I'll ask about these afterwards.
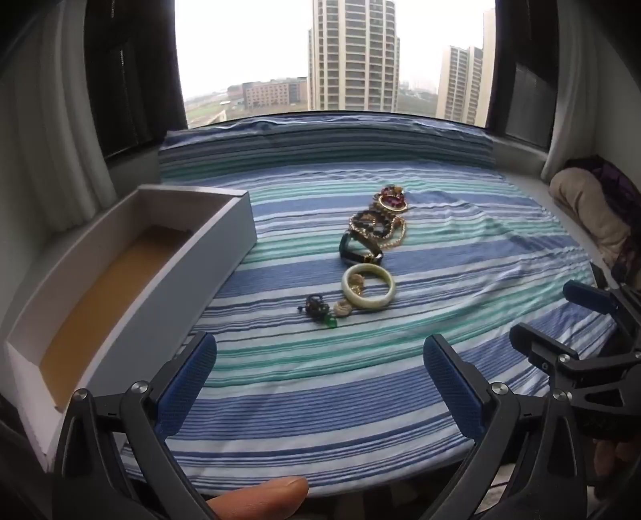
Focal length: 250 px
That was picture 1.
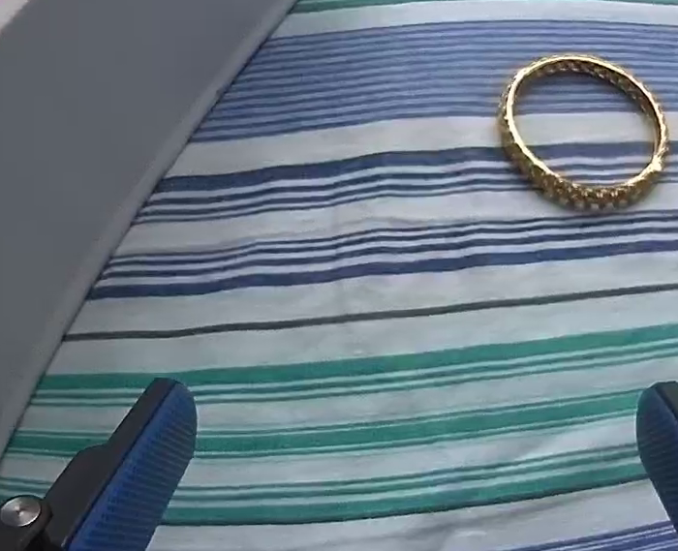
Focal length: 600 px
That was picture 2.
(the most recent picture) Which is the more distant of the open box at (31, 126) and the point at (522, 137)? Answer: The point at (522, 137) sits farther back.
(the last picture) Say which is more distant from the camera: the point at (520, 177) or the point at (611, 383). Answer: I think the point at (520, 177).
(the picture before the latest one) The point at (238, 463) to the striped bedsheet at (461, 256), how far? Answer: I'd say 45.6 cm.
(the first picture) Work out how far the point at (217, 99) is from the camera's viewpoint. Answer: I'd say 67.1 cm.
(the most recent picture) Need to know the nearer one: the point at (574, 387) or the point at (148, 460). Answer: The point at (148, 460), by the look of it.
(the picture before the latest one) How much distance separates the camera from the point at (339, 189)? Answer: The point at (339, 189) sits about 56.5 cm away.
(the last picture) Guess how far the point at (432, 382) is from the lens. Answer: Approximately 17.6 cm.
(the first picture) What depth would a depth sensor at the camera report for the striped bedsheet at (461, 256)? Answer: It's about 39.4 cm away.
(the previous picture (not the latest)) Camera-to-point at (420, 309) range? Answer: The point at (420, 309) sits about 31.9 cm away.
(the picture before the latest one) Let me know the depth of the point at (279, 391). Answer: Its depth is about 24.3 cm.
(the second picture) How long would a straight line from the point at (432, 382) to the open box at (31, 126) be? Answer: My estimate is 13.8 cm.
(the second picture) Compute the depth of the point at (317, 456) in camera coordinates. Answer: Its depth is about 17.1 cm.
